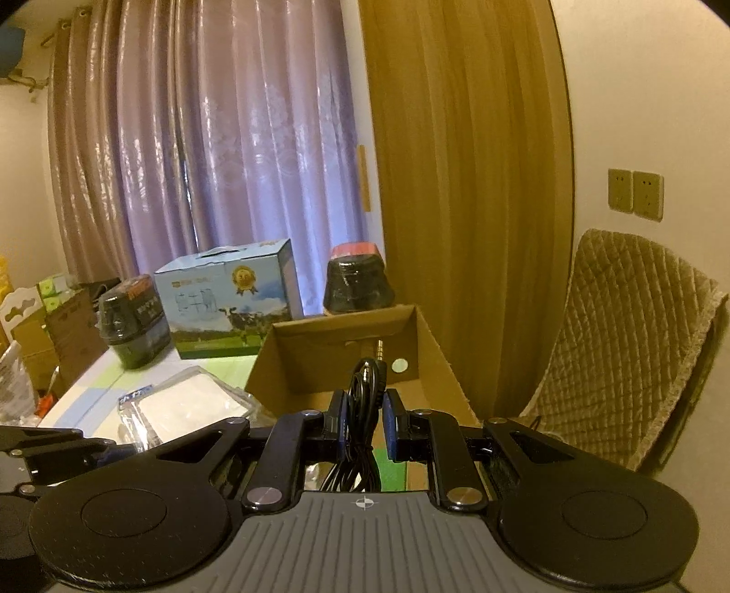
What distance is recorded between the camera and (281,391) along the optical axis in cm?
47.7

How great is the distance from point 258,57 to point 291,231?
2.935 feet

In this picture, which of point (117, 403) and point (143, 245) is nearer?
point (117, 403)

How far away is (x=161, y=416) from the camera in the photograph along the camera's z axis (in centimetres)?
17.2

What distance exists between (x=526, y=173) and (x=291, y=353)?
2.199 ft

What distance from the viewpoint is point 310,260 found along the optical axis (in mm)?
1593

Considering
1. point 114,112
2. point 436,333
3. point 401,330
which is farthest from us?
point 114,112

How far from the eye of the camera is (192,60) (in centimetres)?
118.2

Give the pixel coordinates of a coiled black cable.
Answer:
(365, 388)

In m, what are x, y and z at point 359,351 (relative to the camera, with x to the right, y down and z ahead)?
(-0.006, 0.054, 0.509)

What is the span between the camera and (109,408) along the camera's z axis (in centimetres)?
52.0

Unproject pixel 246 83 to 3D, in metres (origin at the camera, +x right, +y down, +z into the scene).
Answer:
(-0.549, -1.084, 1.265)

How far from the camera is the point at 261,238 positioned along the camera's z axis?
5.174 feet

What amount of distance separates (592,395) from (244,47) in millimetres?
1898

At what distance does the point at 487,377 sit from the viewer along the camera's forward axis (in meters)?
0.937

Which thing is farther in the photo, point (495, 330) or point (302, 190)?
point (302, 190)

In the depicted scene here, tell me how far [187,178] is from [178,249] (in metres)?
0.363

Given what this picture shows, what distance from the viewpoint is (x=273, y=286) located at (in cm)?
61.3
